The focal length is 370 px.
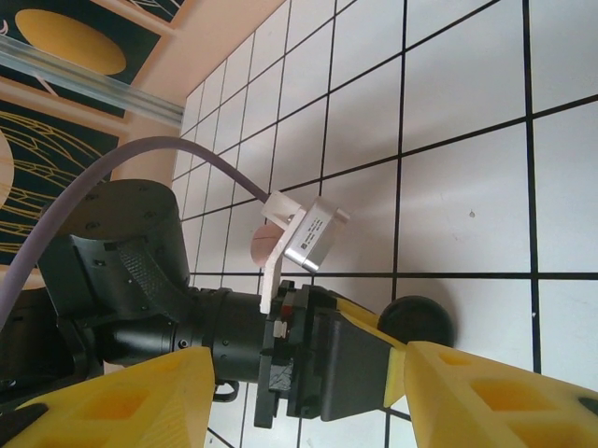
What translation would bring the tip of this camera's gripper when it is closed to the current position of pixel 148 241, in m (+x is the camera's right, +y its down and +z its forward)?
(-0.075, -0.028, 0.085)

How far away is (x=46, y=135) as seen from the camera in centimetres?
73.6

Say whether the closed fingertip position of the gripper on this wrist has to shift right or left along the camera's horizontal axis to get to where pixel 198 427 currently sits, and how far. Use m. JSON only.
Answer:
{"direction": "left", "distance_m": 0.025}

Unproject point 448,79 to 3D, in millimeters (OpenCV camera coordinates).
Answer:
(116, -116, 286)

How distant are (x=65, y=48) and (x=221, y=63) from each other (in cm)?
30.3

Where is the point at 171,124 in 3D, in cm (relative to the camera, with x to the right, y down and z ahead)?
(-30.8, -25.0, 89.0)

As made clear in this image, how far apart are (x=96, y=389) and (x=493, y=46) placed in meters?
0.31

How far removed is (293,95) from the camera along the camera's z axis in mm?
465

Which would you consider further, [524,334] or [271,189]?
[271,189]

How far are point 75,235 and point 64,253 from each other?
0.49 inches

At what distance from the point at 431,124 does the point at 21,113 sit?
78.6cm

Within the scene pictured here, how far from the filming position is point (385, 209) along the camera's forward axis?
31.1 centimetres

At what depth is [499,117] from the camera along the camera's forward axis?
0.811 feet

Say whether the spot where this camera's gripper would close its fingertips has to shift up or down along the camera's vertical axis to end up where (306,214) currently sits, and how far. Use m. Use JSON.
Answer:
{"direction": "up", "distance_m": 0.042}

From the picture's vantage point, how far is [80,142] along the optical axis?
773 millimetres

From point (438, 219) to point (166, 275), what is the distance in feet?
0.62

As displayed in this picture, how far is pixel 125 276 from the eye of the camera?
182mm

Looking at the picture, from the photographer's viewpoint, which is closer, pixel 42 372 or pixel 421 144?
pixel 42 372

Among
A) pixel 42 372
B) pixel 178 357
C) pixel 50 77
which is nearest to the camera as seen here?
pixel 178 357

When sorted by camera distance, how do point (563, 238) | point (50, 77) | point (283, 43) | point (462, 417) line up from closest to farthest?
point (462, 417)
point (563, 238)
point (283, 43)
point (50, 77)

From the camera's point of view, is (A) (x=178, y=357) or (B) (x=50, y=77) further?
(B) (x=50, y=77)

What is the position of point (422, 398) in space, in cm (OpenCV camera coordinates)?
(2.7, 3.7, 8.0)

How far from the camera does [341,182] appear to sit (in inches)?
14.26

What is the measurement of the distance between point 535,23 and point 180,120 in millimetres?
801

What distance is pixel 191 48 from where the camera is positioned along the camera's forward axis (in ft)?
2.18

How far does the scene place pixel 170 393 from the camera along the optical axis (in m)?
0.07

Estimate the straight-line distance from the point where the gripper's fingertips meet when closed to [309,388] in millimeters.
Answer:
121
